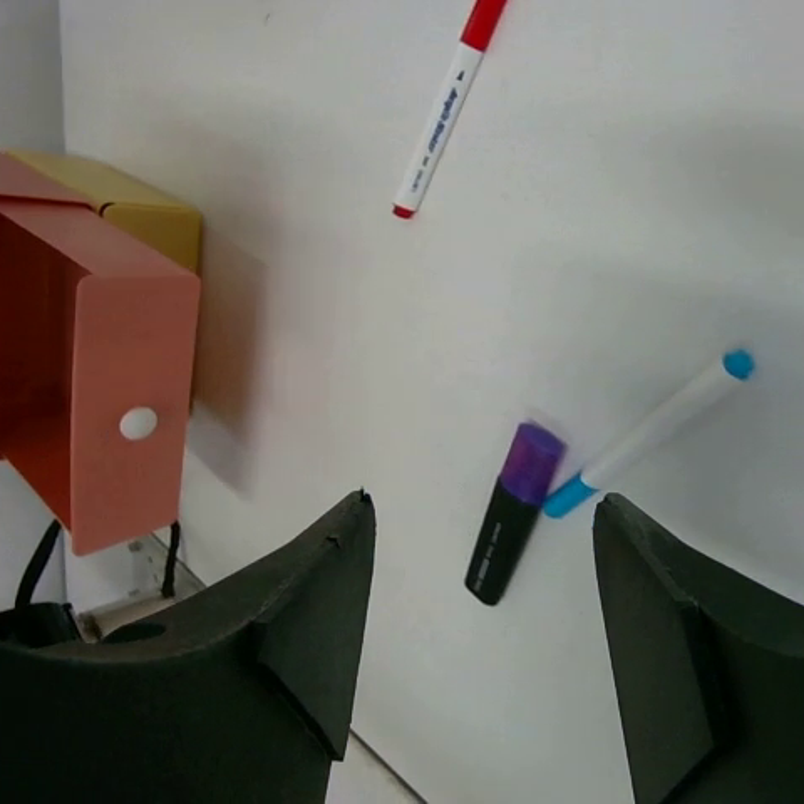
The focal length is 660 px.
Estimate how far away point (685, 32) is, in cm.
25.1
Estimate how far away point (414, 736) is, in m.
0.430
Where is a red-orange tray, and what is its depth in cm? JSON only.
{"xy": [91, 377], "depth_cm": 35.8}
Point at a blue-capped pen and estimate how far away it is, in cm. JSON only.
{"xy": [649, 431], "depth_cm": 28.5}
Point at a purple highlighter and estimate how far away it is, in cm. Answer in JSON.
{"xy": [510, 536], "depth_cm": 33.4}
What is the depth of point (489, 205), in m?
0.326
